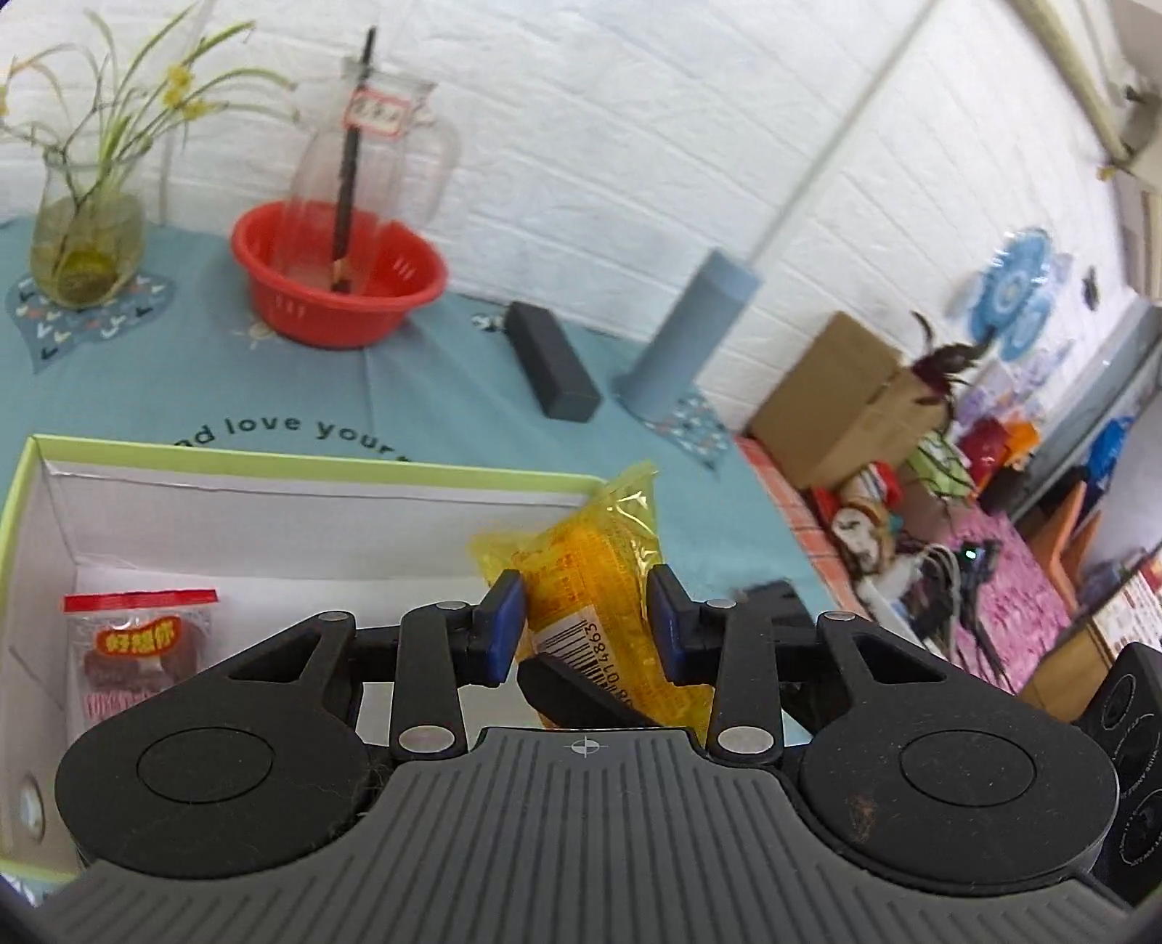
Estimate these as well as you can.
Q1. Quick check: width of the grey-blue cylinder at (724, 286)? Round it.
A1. Roughly 5 cm.

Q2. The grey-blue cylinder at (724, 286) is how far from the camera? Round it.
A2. Roughly 47 cm.

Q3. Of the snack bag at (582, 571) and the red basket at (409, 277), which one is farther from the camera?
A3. The red basket.

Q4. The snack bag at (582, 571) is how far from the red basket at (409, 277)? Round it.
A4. Roughly 40 cm.

